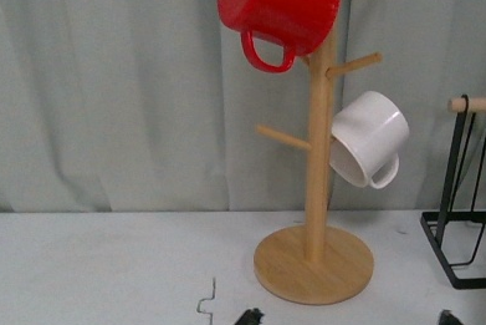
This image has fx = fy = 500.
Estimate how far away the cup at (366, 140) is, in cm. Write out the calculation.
Real size ≈ 9.2 cm
Edges: (353, 185), (381, 93)
Apparent size = √((381 − 353)² + (185 − 93)²) = 96 px
Depth = focal length × real size / apparent size = 500 × 9.2 / 96 = 47.9 cm
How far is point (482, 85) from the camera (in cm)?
52.9
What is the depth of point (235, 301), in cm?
48.0
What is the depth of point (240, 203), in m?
0.61
